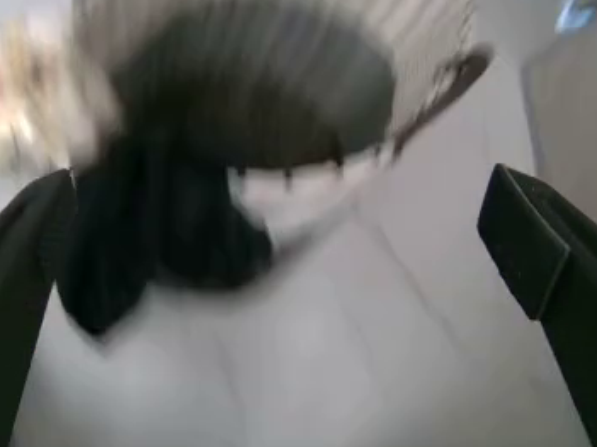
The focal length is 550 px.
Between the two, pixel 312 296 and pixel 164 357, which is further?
pixel 312 296

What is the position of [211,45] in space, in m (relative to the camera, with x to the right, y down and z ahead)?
(-0.123, -0.251, 0.757)

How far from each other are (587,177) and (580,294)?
1093 mm

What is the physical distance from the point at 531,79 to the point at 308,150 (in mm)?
686

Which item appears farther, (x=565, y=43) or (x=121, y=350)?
(x=565, y=43)

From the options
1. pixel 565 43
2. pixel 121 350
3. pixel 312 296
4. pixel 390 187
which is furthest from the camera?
pixel 565 43

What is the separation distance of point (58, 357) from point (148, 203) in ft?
1.497

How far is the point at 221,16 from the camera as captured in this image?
716 mm

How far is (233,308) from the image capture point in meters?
0.865

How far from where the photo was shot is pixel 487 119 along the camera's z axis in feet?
4.004

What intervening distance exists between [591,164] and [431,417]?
23.07 inches

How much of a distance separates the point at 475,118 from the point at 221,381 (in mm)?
773

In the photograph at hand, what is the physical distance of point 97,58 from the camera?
0.515m

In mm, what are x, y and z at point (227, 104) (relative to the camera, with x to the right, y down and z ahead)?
(-117, -192, 878)

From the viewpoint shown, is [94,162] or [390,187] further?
[390,187]

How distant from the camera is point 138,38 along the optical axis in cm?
59.0

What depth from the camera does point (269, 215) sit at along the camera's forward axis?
0.461 meters

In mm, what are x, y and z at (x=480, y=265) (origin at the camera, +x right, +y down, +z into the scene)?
(333, 78, 1069)

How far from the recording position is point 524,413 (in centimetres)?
98.1

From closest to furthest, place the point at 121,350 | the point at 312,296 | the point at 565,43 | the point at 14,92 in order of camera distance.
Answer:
the point at 14,92 < the point at 121,350 < the point at 312,296 < the point at 565,43

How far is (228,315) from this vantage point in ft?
2.813

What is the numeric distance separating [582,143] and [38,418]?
1.090m

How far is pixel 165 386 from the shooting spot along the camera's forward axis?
786 mm
